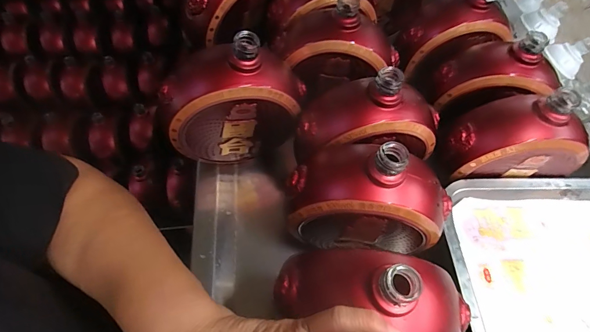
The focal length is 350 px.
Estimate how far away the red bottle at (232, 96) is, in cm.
34.3
